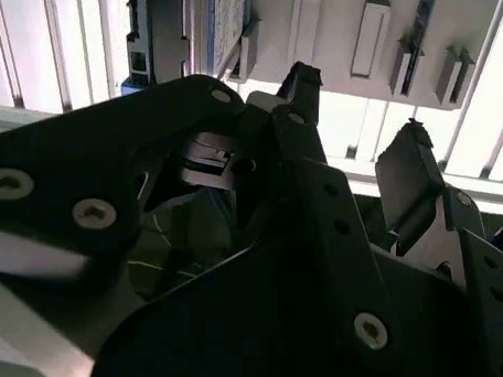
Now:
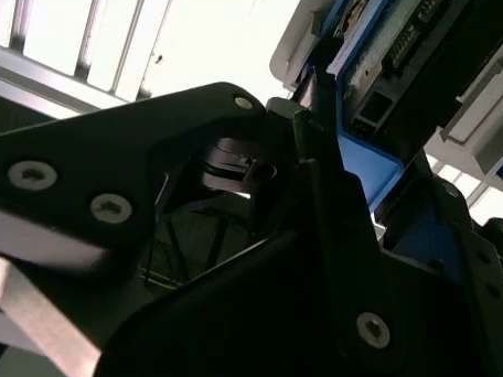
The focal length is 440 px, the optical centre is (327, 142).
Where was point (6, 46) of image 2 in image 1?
[12, 106]
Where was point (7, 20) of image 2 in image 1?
[7, 87]
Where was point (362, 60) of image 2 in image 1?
[151, 31]
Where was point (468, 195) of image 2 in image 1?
[404, 121]
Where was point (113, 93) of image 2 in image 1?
hidden
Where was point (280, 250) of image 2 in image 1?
on the gripper
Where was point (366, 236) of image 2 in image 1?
on the gripper
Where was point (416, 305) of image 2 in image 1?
on the gripper
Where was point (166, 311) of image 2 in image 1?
on the gripper
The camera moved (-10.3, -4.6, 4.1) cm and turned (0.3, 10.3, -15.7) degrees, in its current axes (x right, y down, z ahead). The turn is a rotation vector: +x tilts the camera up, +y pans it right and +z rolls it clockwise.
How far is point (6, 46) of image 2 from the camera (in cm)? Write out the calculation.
In image 1: (12, 106)
Lens distortion: too large to triangulate
Depth by eye: about 26.7 cm
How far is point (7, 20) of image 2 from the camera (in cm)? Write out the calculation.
In image 1: (7, 87)
Lens distortion: too large to triangulate
Depth by eye: about 25.9 cm
